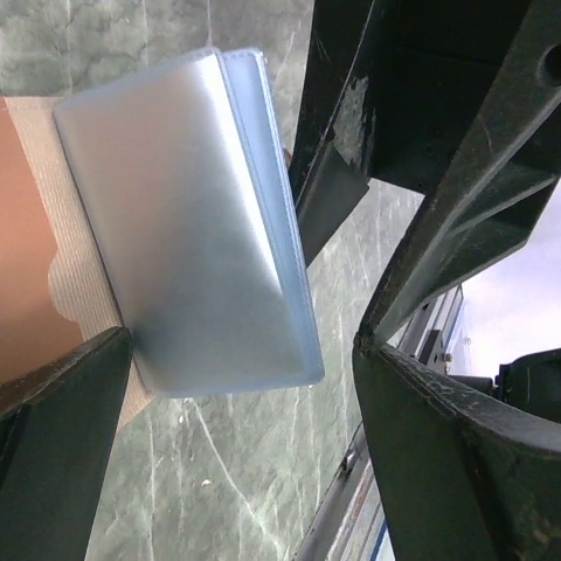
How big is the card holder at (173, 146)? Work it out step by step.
Actual size ≈ 9.9 cm
Opposite edges: (154, 66), (220, 392)
Apparent size = √((220 − 154)² + (392 − 66)²) = 333 px
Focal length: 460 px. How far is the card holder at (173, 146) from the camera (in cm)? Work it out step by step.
Distance from the camera = focal length × actual size / apparent size = 460 × 9.9 / 333 = 13.7 cm
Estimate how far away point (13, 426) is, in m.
0.079
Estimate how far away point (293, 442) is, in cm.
25.3
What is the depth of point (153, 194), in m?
0.132
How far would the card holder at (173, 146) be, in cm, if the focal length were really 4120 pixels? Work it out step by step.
Distance from the camera = focal length × actual size / apparent size = 4120 × 9.9 / 333 = 122.5 cm
